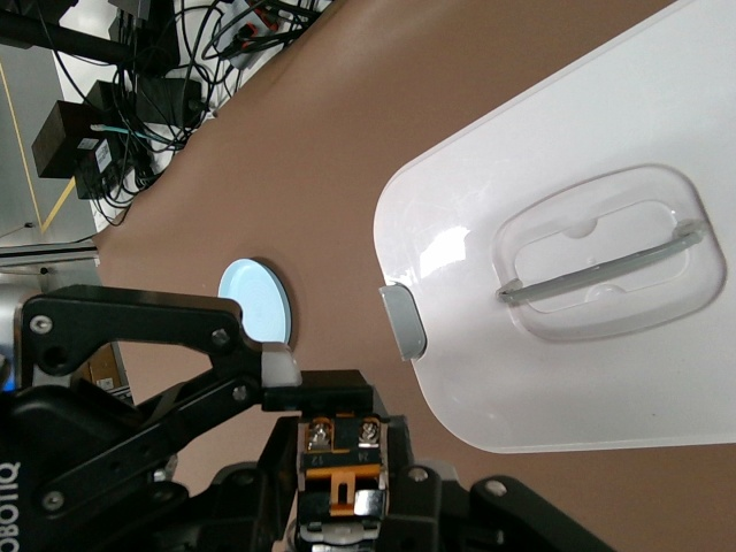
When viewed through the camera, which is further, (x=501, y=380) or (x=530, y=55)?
(x=530, y=55)

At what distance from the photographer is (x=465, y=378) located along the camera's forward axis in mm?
345

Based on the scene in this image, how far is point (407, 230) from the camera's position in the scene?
1.175ft

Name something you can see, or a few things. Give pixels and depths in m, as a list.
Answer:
- orange switch [338, 459]: 0.132 m

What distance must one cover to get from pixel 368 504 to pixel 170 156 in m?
0.893

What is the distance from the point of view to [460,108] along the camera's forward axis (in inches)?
18.82

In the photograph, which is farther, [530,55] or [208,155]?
[208,155]

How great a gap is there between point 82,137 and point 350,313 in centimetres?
76.1

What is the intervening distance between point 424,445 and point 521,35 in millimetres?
464

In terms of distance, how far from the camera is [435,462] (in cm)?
16.8

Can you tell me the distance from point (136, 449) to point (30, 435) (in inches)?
1.08

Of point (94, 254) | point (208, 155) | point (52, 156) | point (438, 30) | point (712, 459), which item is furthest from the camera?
point (94, 254)

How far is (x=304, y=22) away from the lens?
23.71 inches

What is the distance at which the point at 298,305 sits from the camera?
67.7cm

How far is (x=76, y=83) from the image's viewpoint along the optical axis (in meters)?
1.069

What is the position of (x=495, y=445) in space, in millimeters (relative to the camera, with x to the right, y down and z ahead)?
(95, 129, 340)

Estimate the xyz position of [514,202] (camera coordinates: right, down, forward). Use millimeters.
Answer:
(99, -52, 306)

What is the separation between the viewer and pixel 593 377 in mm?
287
